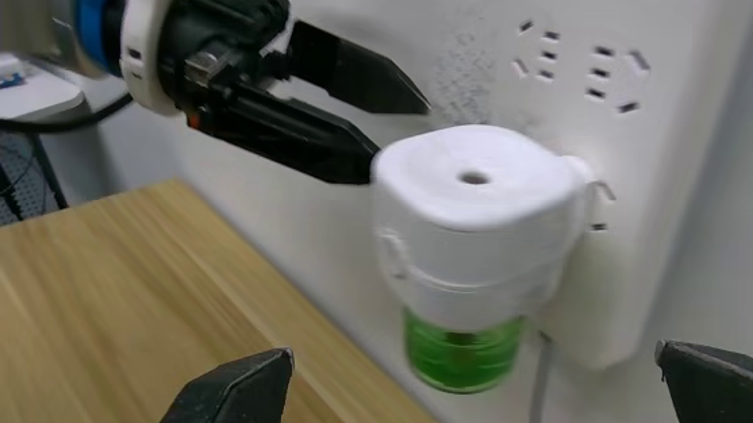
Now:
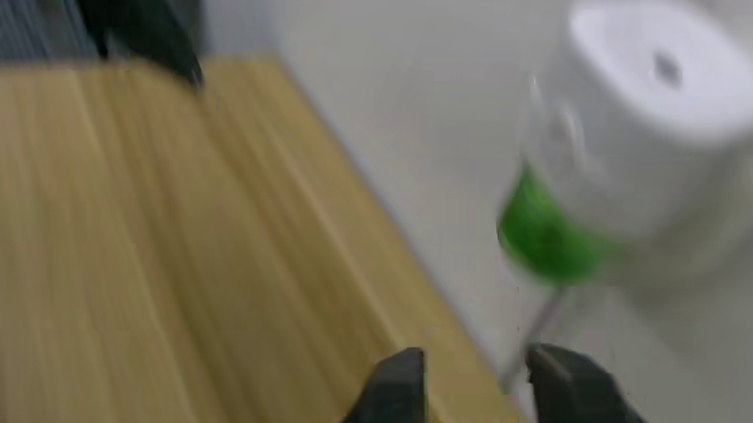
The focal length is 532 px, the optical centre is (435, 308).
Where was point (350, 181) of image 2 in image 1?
[275, 279]
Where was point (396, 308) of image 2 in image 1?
[341, 388]
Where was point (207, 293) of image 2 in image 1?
[156, 422]
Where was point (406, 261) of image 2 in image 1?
[341, 341]
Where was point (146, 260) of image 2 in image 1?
[90, 405]
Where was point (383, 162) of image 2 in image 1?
[300, 255]
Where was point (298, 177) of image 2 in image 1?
[223, 288]
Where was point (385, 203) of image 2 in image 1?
[312, 291]
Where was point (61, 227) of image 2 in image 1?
out of view
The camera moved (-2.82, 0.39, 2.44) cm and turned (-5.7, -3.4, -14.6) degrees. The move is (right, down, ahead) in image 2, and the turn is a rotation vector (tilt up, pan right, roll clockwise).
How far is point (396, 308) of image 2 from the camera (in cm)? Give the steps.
Same point in image 1: (341, 388)
Lens distortion: small
Corrected for the turn = (341, 388) rotated by (5.7, 3.4, 14.6) degrees = (363, 313)
Parallax in x = 363 − 396 = -33 px
Pixels from centre = 363 − 435 = -72 px
Depth = (focal length × move right − pixels from centre × move ahead) ÷ parallax = (532 × (-2.82) − (-72) × 2.44) ÷ (-33) = (-1500.24 − (-175.68)) ÷ (-33) = -1324.56 ÷ (-33) = 40.1 cm
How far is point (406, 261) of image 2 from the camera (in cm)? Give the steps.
Same point in image 1: (341, 341)
Lens distortion: small
Corrected for the turn = (341, 341) rotated by (5.7, 3.4, 14.6) degrees = (374, 268)
Parallax in x = 374 − 406 = -32 px
Pixels from centre = 374 − 435 = -61 px
Depth = (focal length × move right − pixels from centre × move ahead) ÷ parallax = (532 × (-2.82) − (-61) × 2.44) ÷ (-32) = (-1500.24 − (-148.84)) ÷ (-32) = -1351.4 ÷ (-32) = 42.2 cm
